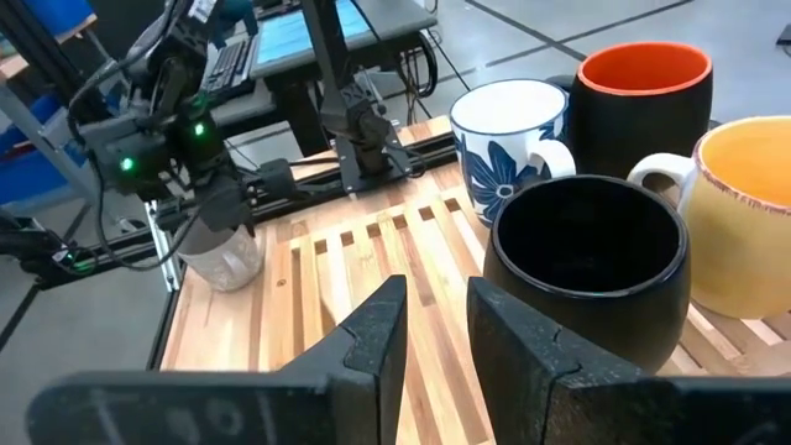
Does the end effector need a leftward or rightward shift to align with the black mug?
Right.
Could you estimate how far the black mug is from the camera? Give it in cm.
25.1 cm.
